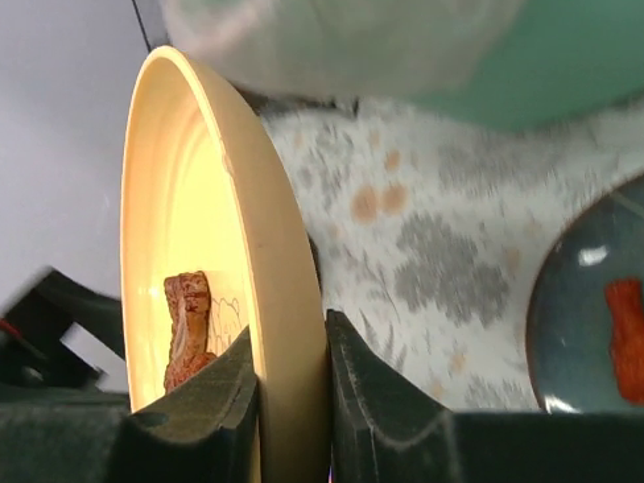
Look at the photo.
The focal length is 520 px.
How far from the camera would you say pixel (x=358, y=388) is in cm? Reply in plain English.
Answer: I'd estimate 8.7 centimetres.
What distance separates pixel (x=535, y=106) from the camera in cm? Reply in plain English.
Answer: Close to 34.3 centimetres.
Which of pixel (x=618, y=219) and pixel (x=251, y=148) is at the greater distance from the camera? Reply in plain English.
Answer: Pixel (x=618, y=219) is more distant.
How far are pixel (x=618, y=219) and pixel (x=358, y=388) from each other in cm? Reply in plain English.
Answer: Roughly 30.2 centimetres in a straight line.
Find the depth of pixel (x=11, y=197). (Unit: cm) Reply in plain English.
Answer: Around 69.8 centimetres.
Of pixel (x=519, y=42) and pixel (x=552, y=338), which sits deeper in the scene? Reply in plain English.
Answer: That's pixel (x=552, y=338).
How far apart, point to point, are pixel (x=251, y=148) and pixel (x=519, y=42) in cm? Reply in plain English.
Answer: I get 19.2 centimetres.
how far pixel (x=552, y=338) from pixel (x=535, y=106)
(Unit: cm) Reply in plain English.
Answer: Somewhere around 15.4 centimetres.
